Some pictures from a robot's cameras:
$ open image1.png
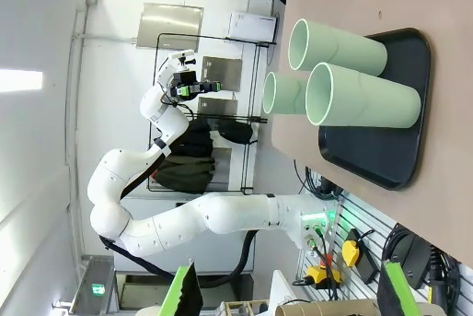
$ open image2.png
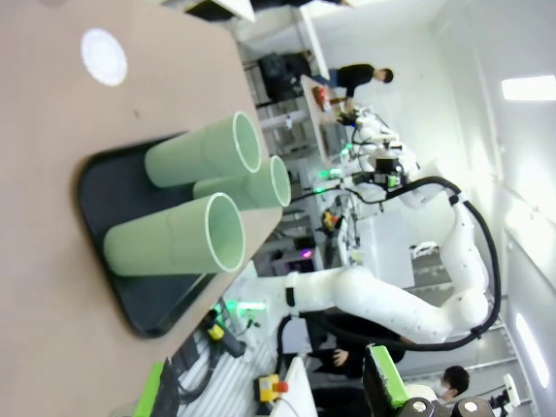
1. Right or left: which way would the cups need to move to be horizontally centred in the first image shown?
left
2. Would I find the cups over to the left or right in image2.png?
left
